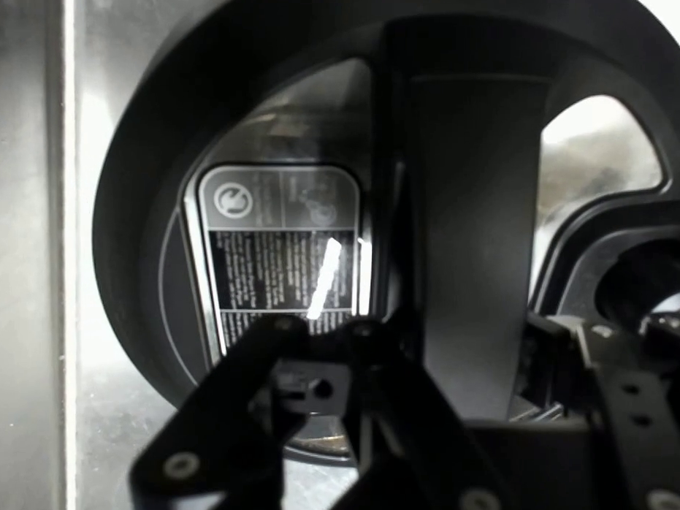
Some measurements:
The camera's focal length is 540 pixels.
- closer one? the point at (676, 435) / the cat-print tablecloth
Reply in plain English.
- The camera can't see the cat-print tablecloth from here.
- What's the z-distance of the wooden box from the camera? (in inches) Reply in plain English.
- I can't tell, because I don't see any wooden box.
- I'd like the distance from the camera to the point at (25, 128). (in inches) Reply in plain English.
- The point at (25, 128) has a depth from the camera of 9.6 inches.
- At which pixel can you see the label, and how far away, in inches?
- (282, 266), 6.5 inches
